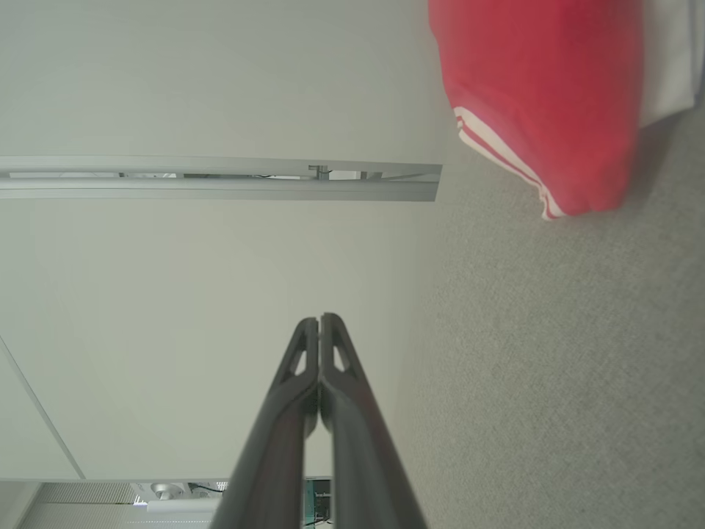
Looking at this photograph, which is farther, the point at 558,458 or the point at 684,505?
the point at 558,458

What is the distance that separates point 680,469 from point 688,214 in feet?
0.318

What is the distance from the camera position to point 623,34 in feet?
0.478

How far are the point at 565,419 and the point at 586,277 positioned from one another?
0.079 metres

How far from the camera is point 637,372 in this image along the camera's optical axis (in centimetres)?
15.8

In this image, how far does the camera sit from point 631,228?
17.0 cm

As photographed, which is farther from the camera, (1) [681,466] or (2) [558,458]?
(2) [558,458]

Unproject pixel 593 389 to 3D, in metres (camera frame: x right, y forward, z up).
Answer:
(0.117, 0.182, -0.061)

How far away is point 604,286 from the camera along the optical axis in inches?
6.95

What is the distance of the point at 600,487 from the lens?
0.176 m

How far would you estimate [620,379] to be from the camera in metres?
0.167

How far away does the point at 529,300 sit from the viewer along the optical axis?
23.4 cm

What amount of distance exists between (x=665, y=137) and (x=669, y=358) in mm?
88

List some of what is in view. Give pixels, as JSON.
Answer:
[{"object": "garment", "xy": [545, 95]}]

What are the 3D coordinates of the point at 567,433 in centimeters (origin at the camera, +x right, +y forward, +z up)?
(11.6, 19.9, -9.2)

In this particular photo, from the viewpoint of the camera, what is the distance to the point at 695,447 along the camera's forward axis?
0.133 m

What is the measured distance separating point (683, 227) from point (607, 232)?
1.27 inches
